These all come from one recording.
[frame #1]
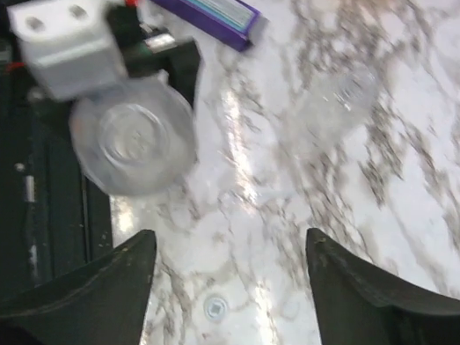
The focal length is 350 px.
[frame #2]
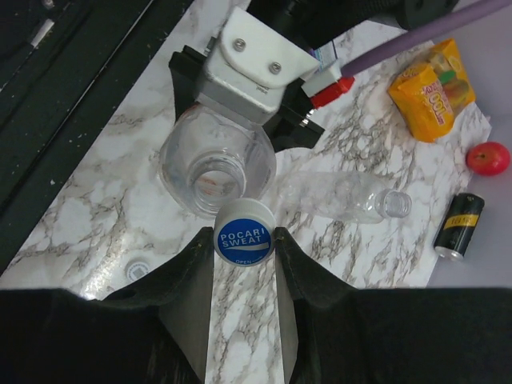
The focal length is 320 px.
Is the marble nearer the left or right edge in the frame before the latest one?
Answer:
Right.
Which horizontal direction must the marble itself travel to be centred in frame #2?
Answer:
Left.
